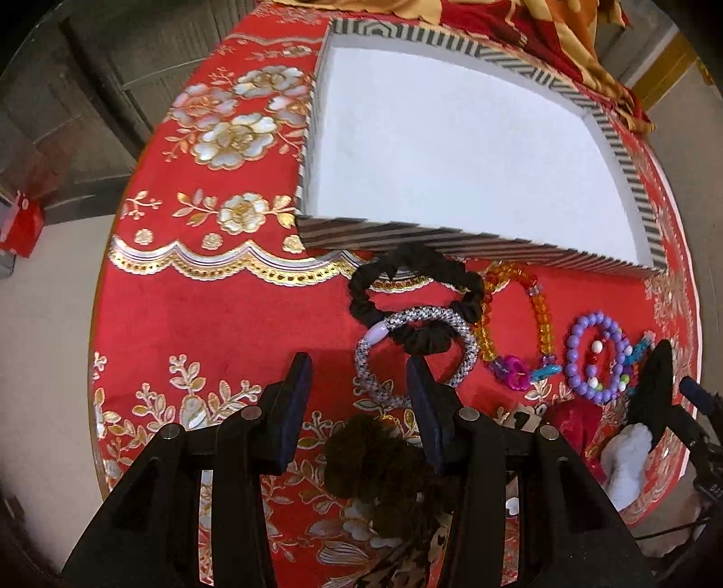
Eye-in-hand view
Q: I'd like the distance from the camera to the shallow striped tray at (384, 233). Measure in centimeters. A rough figure will do.
A: 12
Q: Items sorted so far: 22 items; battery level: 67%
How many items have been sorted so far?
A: So far, 22 items have been sorted.
Q: Can you tell if the spot at (237, 231) is more than 30 centimeters away from the camera?
A: no
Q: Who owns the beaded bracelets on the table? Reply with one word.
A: Unknown
Q: Find the distance between the shallow striped tray at (384, 233) and the spot at (236, 268). Measure in centimeters. A rough figure will do.
A: 8
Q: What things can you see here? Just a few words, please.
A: Box, hair ties, beaded bracelets, floral tablecloth, gripper
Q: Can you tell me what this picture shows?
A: Black gripper fingers are in front of a table with a red floral cloth, which holds an empty white box with striped sides and an assortment of hair ties and beaded bracelets.
